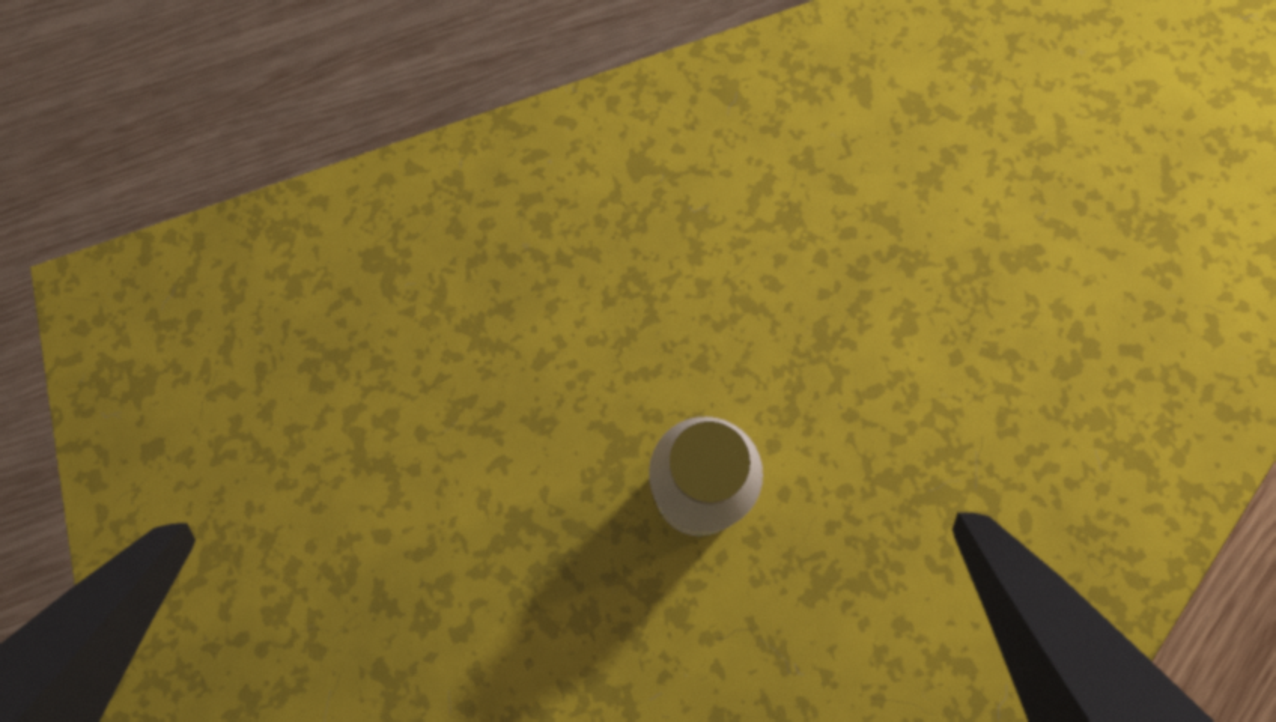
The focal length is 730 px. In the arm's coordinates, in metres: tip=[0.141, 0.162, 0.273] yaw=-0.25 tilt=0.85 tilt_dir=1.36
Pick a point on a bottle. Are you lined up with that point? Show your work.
Bottle: at (704, 476)
Going straight down, the gripper lands at: (648, 546)
Offset right in the picture: about 0.026 m
Offset up in the picture: about 0.023 m
Picture right, in the arm's axes = (cos(yaw), sin(yaw)) = (cos(-0.25), sin(-0.25)) = (0.969, -0.247)
Picture up, in the arm's axes = (-sin(yaw), cos(yaw)) = (0.247, 0.969)
Move = offset right * picture right + offset up * picture up = 0.026 * (0.969, -0.247) + 0.023 * (0.247, 0.969) = (0.031, 0.016) m
Target = tip + move = (0.141, 0.162) + (0.031, 0.016) = (0.172, 0.178) m
Length of the move = sqrt(0.031^2 + 0.016^2) = 0.035 m
Lined up (within 0.02 m)? 0.035 >= 0.02, so no
